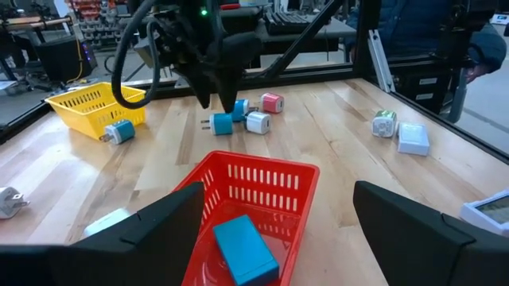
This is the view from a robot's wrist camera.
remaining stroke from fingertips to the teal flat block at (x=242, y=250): 2.7 in.
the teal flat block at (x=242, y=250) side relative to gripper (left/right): Left.
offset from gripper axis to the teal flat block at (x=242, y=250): 0.9 in to the left, then 3.8 in down.
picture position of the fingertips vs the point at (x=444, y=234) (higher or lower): Higher.
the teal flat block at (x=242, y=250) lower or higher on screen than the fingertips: Lower.
